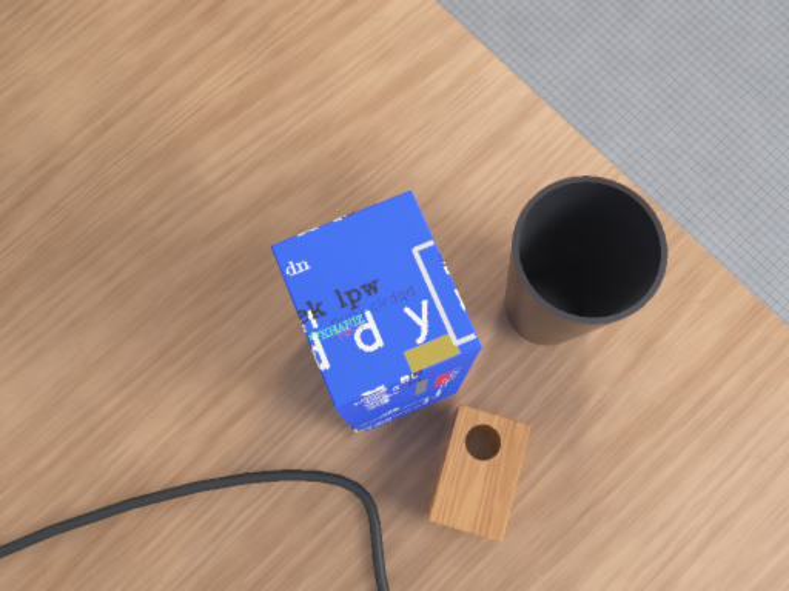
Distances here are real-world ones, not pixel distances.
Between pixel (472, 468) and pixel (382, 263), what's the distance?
152 mm
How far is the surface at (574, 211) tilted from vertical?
5 deg
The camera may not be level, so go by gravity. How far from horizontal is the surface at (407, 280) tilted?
0 deg
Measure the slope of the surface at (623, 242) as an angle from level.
85 deg
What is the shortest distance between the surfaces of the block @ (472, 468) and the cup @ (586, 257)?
47 mm
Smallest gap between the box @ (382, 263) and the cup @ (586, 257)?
35 mm
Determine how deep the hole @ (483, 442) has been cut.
30 mm
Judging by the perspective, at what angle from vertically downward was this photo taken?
14 deg
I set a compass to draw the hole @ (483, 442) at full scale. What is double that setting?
19 mm
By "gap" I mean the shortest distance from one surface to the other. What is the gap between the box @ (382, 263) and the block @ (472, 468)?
8 mm
